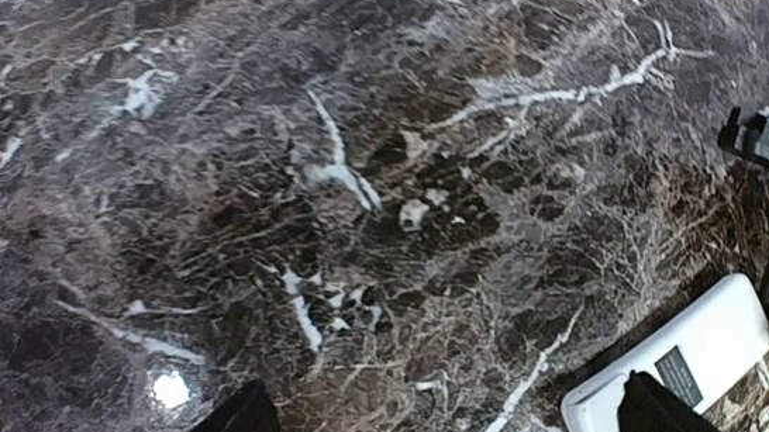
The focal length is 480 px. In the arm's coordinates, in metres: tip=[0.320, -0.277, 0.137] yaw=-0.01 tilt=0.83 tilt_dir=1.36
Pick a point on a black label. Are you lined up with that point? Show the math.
Black label: pixel (673, 359)
Where the gripper would land if lowered vertically: (390, 372)
Gap right in the picture ≈ 0.141 m
Gap up in the picture ≈ -0.004 m
Picture right, in the arm's axes = (cos(yaw), sin(yaw)) = (cos(-0.01), sin(-0.01)) = (1.000, -0.010)
Picture up, in the arm's axes = (-sin(yaw), cos(yaw)) = (0.010, 1.000)
Move = gap right * picture right + gap up * picture up = 0.141 * (1.000, -0.010) + (-0.004) * (0.010, 1.000) = (0.141, -0.005) m
Target = tip + move = (0.320, -0.277) + (0.141, -0.005) = (0.461, -0.282) m
Length of the move = sqrt(0.141^2 + (-0.005)^2) = 0.141 m
Lined up (within 0.02 m)? 0.141 >= 0.02, so no
